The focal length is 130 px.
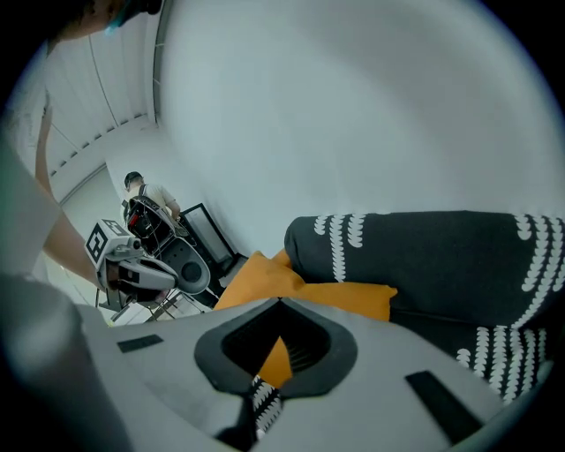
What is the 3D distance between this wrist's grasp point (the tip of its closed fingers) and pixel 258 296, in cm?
29.8

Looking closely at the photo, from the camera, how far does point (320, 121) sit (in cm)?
30.4

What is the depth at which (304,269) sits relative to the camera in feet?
1.86

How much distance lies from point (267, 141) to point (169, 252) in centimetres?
103.1

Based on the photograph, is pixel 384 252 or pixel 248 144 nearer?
pixel 384 252

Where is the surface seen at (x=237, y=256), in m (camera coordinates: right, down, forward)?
(-0.687, 0.440, 1.994)

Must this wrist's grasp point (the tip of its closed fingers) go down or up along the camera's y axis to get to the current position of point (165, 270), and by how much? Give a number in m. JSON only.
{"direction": "down", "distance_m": 0.027}

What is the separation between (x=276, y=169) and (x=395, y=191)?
42.5 centimetres

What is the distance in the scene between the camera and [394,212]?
0.30 m

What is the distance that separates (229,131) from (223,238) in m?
1.53

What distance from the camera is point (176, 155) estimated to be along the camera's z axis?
1.44m

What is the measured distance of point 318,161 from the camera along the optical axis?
0.38 meters

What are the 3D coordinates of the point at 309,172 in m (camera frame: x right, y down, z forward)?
(0.092, -0.188, 0.429)

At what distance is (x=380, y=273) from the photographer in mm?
321

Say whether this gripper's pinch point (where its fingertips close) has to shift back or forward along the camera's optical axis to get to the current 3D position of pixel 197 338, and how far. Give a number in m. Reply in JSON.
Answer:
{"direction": "back", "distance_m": 0.062}

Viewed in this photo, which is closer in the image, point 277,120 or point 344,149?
point 344,149

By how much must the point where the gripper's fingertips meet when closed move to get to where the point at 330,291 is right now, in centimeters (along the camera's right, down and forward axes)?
(13.4, 11.4, 21.3)

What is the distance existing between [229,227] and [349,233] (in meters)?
1.26

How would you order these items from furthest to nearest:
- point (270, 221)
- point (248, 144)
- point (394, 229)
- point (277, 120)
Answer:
point (270, 221), point (248, 144), point (277, 120), point (394, 229)

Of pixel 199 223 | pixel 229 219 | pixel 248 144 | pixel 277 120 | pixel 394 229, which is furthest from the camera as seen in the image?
pixel 199 223

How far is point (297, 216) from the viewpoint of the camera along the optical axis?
0.59 meters

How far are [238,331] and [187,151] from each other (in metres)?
1.57

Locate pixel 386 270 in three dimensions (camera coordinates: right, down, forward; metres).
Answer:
(0.289, 0.118, 0.308)

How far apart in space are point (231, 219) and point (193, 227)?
80.9 centimetres

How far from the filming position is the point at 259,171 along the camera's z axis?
0.60 metres

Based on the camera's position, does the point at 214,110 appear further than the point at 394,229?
Yes

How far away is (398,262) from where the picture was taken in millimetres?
278
